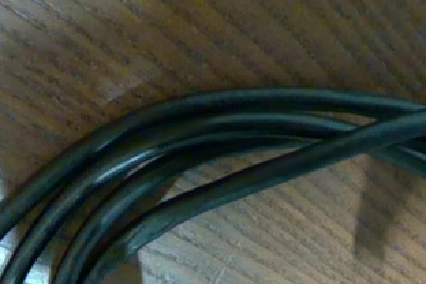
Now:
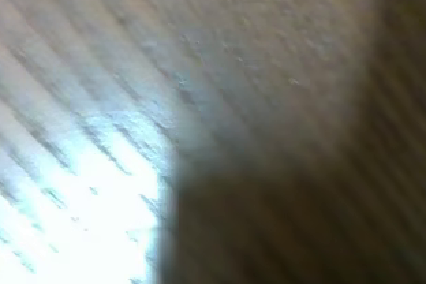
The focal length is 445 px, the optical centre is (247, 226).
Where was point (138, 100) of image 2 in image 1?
out of view
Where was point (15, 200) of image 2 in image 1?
out of view
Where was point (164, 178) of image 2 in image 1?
out of view
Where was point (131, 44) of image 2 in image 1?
out of view
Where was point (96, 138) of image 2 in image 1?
out of view
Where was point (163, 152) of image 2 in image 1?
out of view
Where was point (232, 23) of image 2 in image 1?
out of view
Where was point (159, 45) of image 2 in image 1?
out of view
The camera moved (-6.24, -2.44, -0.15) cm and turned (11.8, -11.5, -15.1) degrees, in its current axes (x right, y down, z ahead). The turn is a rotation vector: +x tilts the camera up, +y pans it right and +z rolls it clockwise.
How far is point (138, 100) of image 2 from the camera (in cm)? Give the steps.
Same point in image 1: out of view, so can't triangulate
Depth by eye ≈ 7.8 cm
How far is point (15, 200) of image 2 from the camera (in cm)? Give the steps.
Same point in image 1: out of view, so can't triangulate
Depth by eye ≈ 8.4 cm
